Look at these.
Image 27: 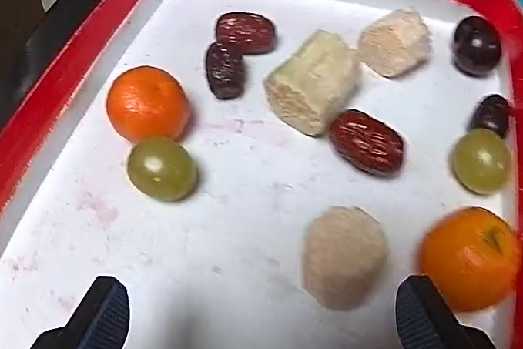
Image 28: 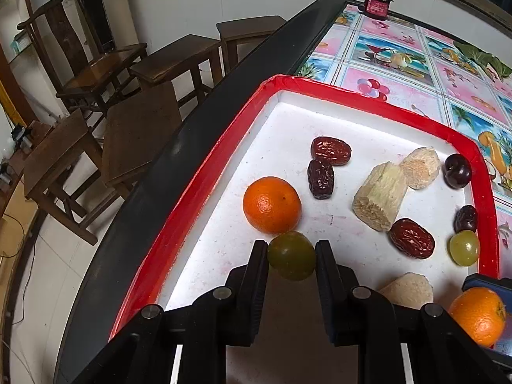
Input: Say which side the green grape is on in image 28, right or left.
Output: right
